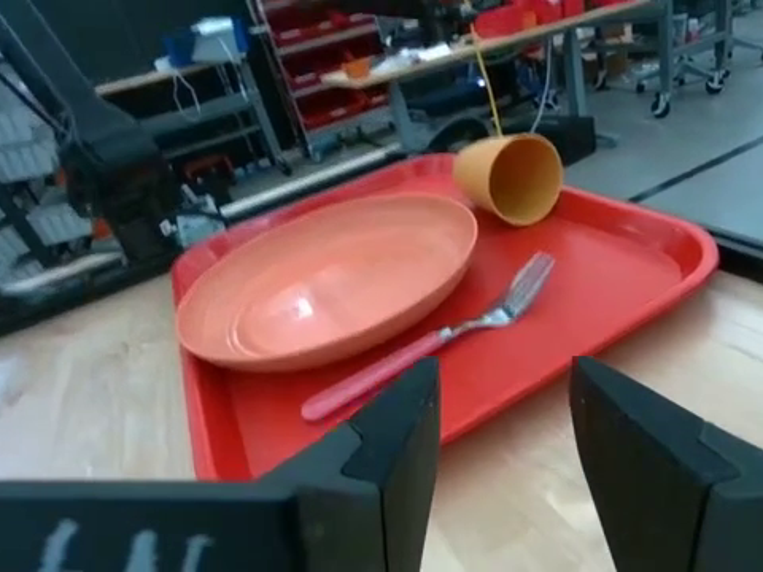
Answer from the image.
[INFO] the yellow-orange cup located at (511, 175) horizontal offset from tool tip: right: 4.5 centimeters
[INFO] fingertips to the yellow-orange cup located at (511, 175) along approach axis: 41.9 centimeters
